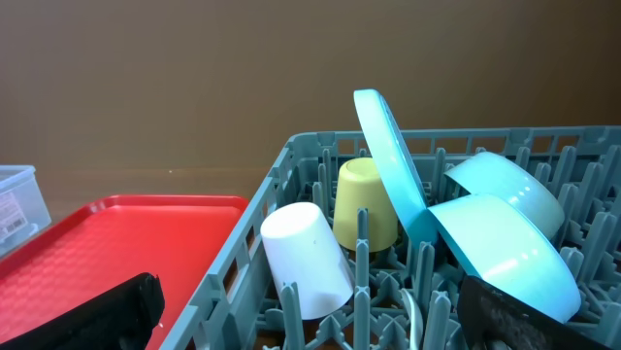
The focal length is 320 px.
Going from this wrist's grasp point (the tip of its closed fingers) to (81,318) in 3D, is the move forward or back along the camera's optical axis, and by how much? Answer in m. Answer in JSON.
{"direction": "back", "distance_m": 0.030}

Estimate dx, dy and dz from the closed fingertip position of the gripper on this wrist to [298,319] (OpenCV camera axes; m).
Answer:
(-0.007, 0.077, 0.148)

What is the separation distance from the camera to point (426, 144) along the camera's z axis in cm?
49.3

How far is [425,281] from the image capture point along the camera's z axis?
0.275 meters

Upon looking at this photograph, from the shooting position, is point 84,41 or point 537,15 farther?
point 84,41

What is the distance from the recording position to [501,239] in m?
0.205

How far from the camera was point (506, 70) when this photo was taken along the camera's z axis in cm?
52.3

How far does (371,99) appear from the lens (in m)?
0.291

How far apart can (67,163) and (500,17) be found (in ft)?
3.040

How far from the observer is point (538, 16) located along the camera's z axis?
484 millimetres

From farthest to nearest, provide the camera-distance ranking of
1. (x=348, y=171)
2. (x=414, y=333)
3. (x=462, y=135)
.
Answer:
(x=462, y=135), (x=348, y=171), (x=414, y=333)

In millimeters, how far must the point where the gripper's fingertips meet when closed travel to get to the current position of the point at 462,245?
157

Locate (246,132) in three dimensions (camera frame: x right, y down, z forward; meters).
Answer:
(-0.122, -0.083, 0.634)

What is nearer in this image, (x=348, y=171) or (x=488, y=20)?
(x=348, y=171)

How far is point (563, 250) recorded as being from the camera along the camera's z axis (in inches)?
9.59

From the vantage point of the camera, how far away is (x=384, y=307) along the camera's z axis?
0.303 meters

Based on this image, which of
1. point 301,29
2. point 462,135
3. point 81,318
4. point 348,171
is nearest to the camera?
point 81,318

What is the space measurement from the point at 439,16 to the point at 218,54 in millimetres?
384

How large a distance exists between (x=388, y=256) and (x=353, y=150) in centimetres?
21.1

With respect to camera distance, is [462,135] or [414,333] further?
[462,135]

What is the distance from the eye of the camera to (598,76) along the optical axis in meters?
0.507

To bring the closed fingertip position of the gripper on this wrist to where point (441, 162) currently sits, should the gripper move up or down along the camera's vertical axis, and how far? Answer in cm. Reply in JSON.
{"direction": "up", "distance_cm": 5.1}

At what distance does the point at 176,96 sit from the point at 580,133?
2.247 feet

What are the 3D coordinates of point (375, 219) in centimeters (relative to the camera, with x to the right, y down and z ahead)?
(7.1, 4.7, 32.8)

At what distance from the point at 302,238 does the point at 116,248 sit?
309mm

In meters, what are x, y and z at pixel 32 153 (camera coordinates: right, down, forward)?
(-0.647, -0.049, 0.733)

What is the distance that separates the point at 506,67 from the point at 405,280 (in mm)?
416
